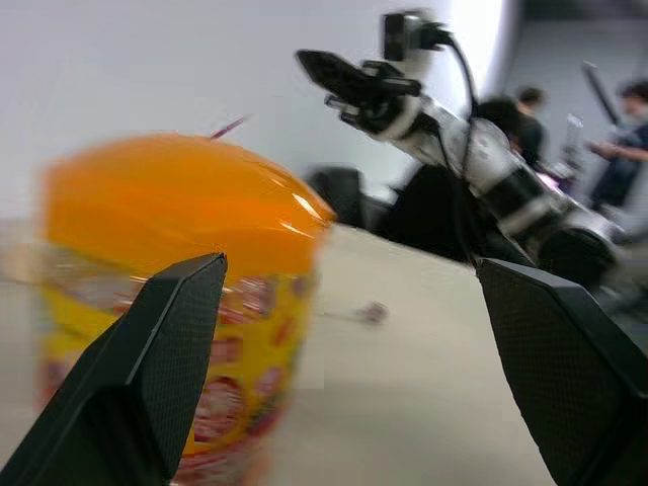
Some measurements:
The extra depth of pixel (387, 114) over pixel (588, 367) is 31 centimetres.
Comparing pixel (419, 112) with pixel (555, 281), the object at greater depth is pixel (419, 112).
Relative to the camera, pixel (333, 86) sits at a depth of 37 centimetres.
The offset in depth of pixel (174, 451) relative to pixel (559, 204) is -29 centimetres.
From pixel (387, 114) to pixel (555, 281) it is 32 centimetres.
